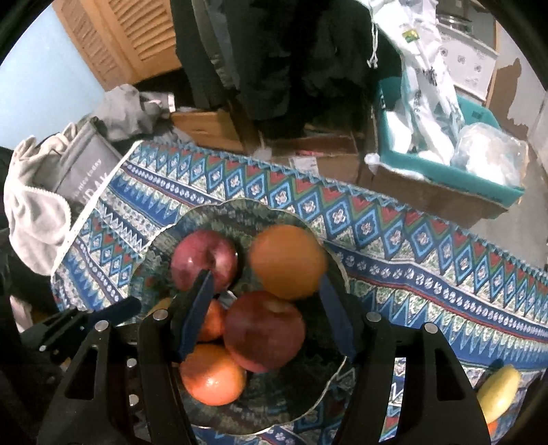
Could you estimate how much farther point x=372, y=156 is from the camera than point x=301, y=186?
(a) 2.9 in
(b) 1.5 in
a

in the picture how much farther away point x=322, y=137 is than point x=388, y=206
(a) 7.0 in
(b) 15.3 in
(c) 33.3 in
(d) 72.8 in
b

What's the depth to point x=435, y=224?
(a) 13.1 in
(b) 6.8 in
b

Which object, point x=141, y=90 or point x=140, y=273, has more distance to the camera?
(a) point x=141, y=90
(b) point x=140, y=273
a

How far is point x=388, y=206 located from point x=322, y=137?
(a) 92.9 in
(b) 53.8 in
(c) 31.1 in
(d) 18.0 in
d

